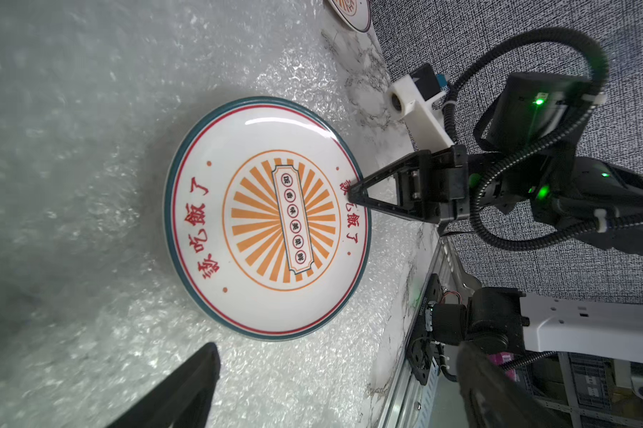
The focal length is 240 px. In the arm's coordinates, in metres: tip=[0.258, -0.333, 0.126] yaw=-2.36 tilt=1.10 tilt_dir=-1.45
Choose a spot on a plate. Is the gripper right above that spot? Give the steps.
Plate: pixel (269, 235)
Spot straight below the gripper: (331, 351)
Error right in the picture ≈ 0.039 m (measured in the arm's xy plane; from this camera angle, the point appears left of the landing spot)
Error up in the picture ≈ 0.067 m
Picture right, in the arm's axes = (cos(yaw), sin(yaw)) = (cos(-2.36), sin(-2.36)) = (-0.710, -0.704)
Picture up, in the arm's axes = (-sin(yaw), cos(yaw)) = (0.704, -0.710)
Move = error right * picture right + error up * picture up = 0.039 * (-0.710, -0.704) + 0.067 * (0.704, -0.710) = (0.019, -0.075) m
Goal = tip + move = (0.258, -0.333) + (0.019, -0.075) = (0.277, -0.408) m
Distance to move = sqrt(0.019^2 + (-0.075)^2) = 0.077 m
Lined up (within 0.02 m)? 0.077 >= 0.02, so no
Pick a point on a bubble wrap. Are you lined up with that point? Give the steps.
Bubble wrap: pixel (103, 76)
Spot straight below the gripper: (331, 351)
Error right in the picture ≈ -0.082 m
Error up in the picture ≈ 0.138 m
Picture right, in the arm's axes = (cos(yaw), sin(yaw)) = (cos(-2.36), sin(-2.36)) = (-0.710, -0.704)
Picture up, in the arm's axes = (-sin(yaw), cos(yaw)) = (0.704, -0.710)
Move = error right * picture right + error up * picture up = -0.082 * (-0.710, -0.704) + 0.138 * (0.704, -0.710) = (0.155, -0.040) m
Goal = tip + move = (0.258, -0.333) + (0.155, -0.040) = (0.413, -0.373) m
Distance to move = sqrt(0.155^2 + (-0.040)^2) = 0.160 m
Lined up (within 0.02 m)? 0.160 >= 0.02, so no
